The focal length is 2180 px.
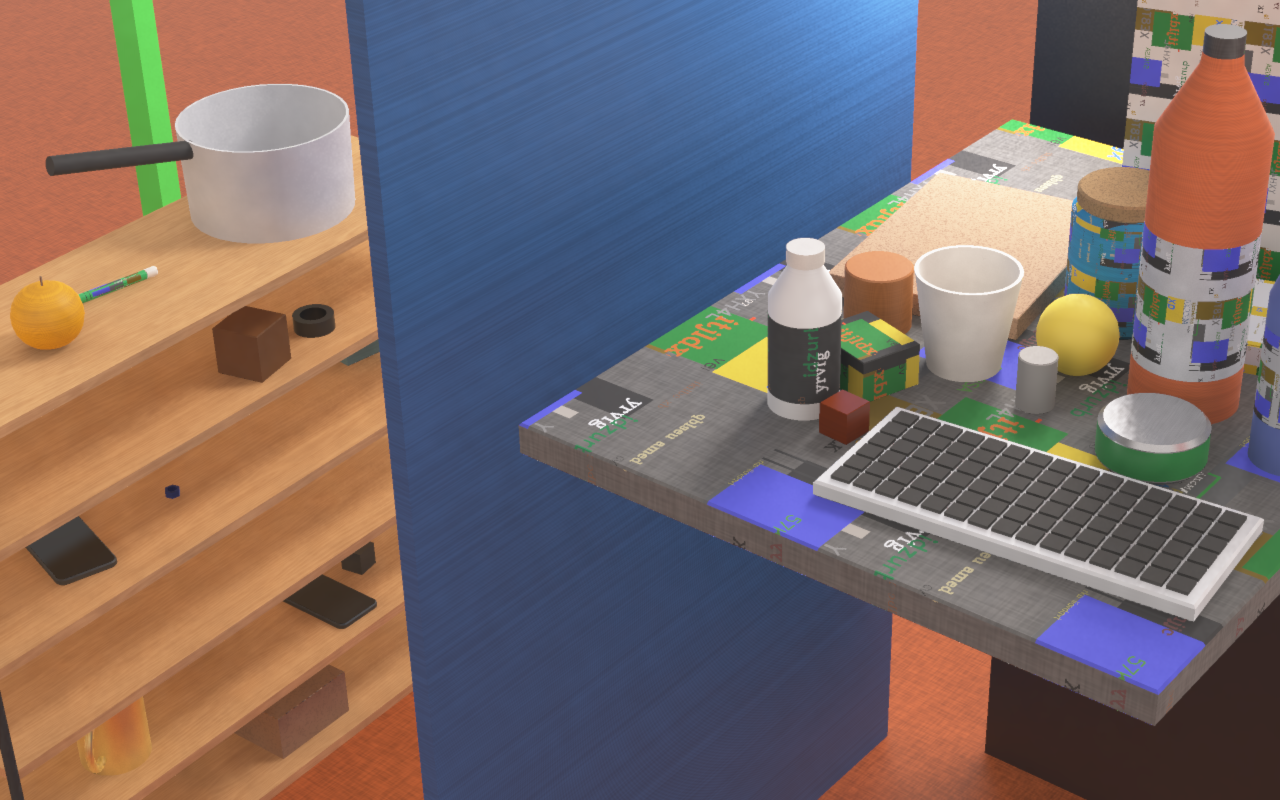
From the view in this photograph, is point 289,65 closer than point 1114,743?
No

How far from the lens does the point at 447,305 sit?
1824 mm

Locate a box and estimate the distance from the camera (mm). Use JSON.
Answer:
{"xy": [876, 358], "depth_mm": 1740}

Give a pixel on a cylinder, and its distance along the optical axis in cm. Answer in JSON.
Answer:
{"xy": [880, 287], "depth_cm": 181.6}

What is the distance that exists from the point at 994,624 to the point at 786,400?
0.306m

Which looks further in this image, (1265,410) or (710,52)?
(710,52)

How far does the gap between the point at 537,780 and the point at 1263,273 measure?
0.849 meters

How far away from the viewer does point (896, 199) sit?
2080 mm

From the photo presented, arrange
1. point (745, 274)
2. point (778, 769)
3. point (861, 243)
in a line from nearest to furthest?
point (861, 243) < point (745, 274) < point (778, 769)

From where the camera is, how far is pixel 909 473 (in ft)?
5.357

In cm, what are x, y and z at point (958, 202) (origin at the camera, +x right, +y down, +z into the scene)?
(29.6, -18.3, 202.4)

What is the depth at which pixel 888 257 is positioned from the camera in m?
1.851

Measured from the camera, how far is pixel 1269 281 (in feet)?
6.108

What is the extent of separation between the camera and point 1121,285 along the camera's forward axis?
5.912 feet

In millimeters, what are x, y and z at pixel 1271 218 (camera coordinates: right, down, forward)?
(544, -156, 1877)

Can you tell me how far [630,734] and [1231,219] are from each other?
3.036 feet

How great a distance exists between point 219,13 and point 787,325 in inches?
143.33

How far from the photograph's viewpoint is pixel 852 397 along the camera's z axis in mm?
1709

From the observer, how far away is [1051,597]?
1.522 metres
